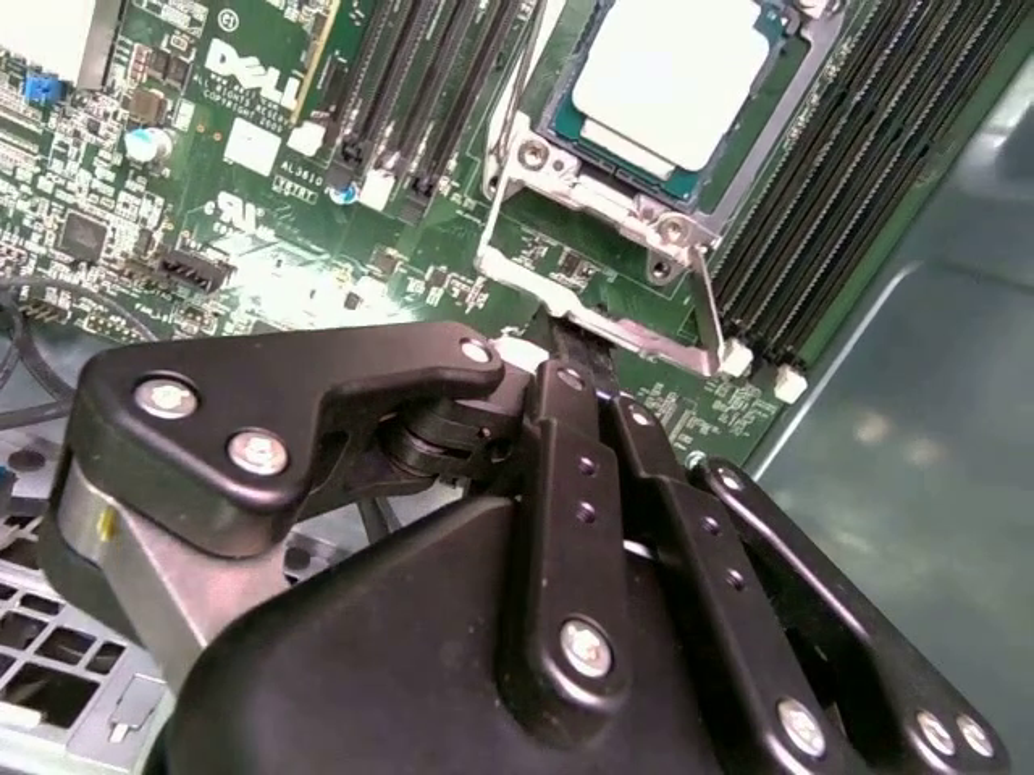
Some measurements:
Ignore everything else; how wide is the square chip at 84,238? Reply in plain English.
Answer:
The width of the square chip at 84,238 is 0.5 inches.
Camera distance of the square chip at 84,238? Reply in plain English.
Answer:
The estimated depth of the square chip at 84,238 from the camera is 7.3 inches.
